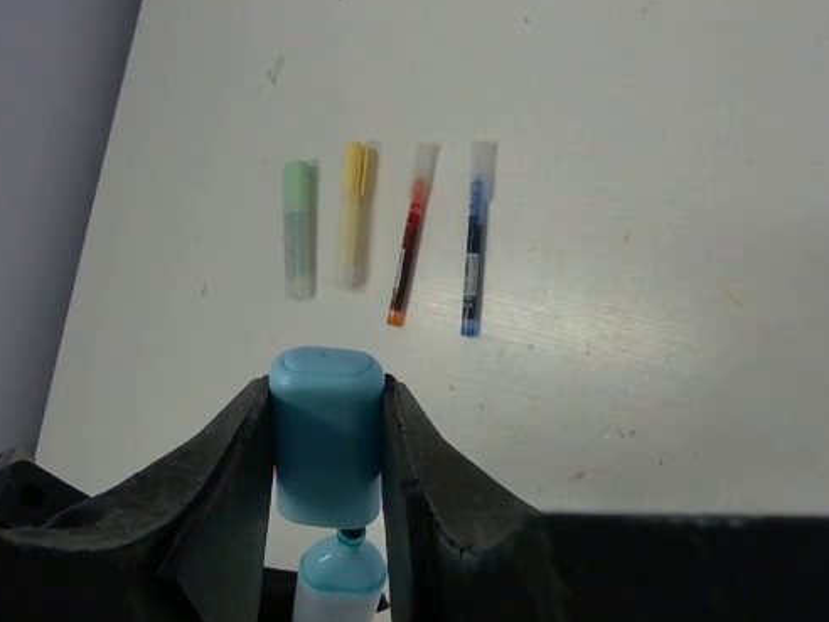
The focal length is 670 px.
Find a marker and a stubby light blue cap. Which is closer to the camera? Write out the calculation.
Marker: at (482, 166), depth ~ 47.9 cm
Stubby light blue cap: at (326, 388), depth ~ 13.1 cm
Comparison: 13.1 < 47.9
Answer: stubby light blue cap
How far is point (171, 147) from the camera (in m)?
0.69
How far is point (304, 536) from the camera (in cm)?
52.6
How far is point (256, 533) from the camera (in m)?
0.12
